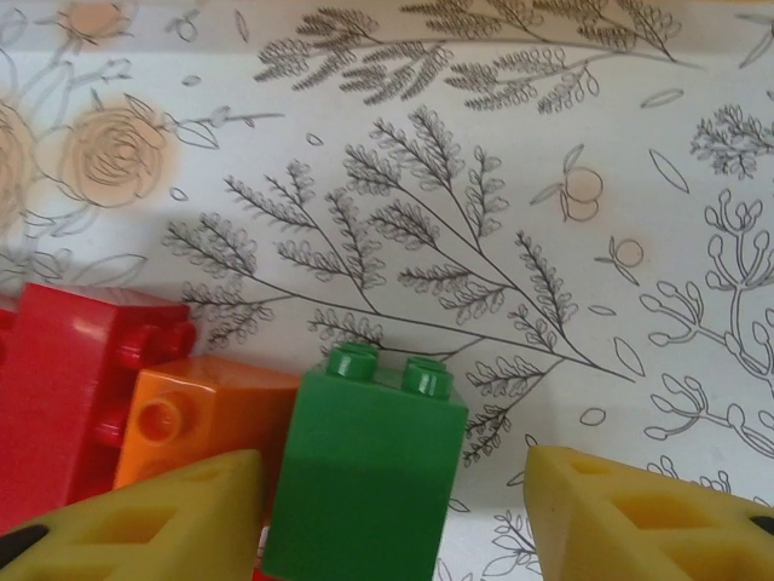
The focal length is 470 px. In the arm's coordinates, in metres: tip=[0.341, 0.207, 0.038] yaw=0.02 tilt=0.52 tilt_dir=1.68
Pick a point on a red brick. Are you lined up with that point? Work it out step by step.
Red brick: pixel (61, 387)
Going straight down, the gripper lands at: (396, 470)
Gap right in the image ~ -0.063 m
Gap up in the image ~ 0.018 m
Image right, in the arm's axes = (cos(yaw), sin(yaw)) = (cos(0.02), sin(0.02)) = (1.000, 0.020)
Image up, in the arm's axes = (-sin(yaw), cos(yaw)) = (-0.020, 1.000)
Move = gap right * image right + gap up * image up = -0.063 * (1.000, 0.020) + 0.018 * (-0.020, 1.000) = (-0.063, 0.017) m
Target = tip + move = (0.341, 0.207) + (-0.063, 0.017) = (0.278, 0.224) m
Distance to move = sqrt((-0.063)**2 + 0.017**2) = 0.065 m
Lined up (within 0.02 m)? 0.065 >= 0.02, so no
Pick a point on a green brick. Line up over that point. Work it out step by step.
Green brick: pixel (369, 466)
Going straight down, the gripper lands at: (396, 470)
Gap right in the image ~ -0.004 m
Gap up in the image ~ 0.003 m
Image right, in the arm's axes = (cos(yaw), sin(yaw)) = (cos(0.02), sin(0.02)) = (1.000, 0.020)
Image up, in the arm's axes = (-sin(yaw), cos(yaw)) = (-0.020, 1.000)
Move = gap right * image right + gap up * image up = -0.004 * (1.000, 0.020) + 0.003 * (-0.020, 1.000) = (-0.004, 0.003) m
Target = tip + move = (0.341, 0.207) + (-0.004, 0.003) = (0.337, 0.210) m
Distance to move = sqrt((-0.004)**2 + 0.003**2) = 0.005 m
Lined up already (within 0.02 m)? 0.005 < 0.02, so yes
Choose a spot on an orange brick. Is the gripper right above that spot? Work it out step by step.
Orange brick: pixel (200, 418)
Going straight down, the gripper lands at: (396, 470)
Gap right in the image ~ -0.037 m
Gap up in the image ~ 0.012 m
Image right, in the arm's axes = (cos(yaw), sin(yaw)) = (cos(0.02), sin(0.02)) = (1.000, 0.020)
Image up, in the arm's axes = (-sin(yaw), cos(yaw)) = (-0.020, 1.000)
Move = gap right * image right + gap up * image up = -0.037 * (1.000, 0.020) + 0.012 * (-0.020, 1.000) = (-0.037, 0.011) m
Target = tip + move = (0.341, 0.207) + (-0.037, 0.011) = (0.304, 0.218) m
Distance to move = sqrt((-0.037)**2 + 0.011**2) = 0.039 m
Lined up (within 0.02 m)? 0.039 >= 0.02, so no
